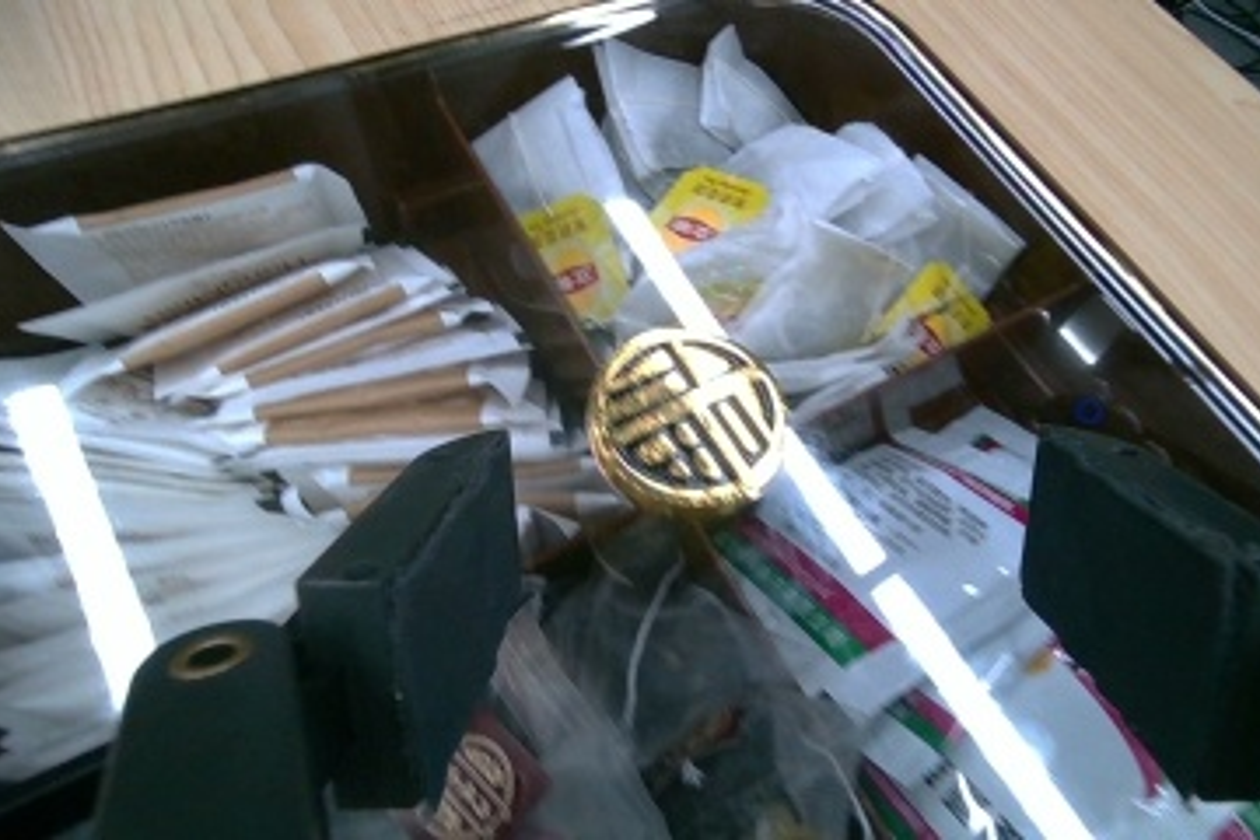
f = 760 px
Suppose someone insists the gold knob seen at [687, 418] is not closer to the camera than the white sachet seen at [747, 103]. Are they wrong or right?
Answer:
wrong
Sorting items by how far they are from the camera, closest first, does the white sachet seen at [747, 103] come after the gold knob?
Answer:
yes
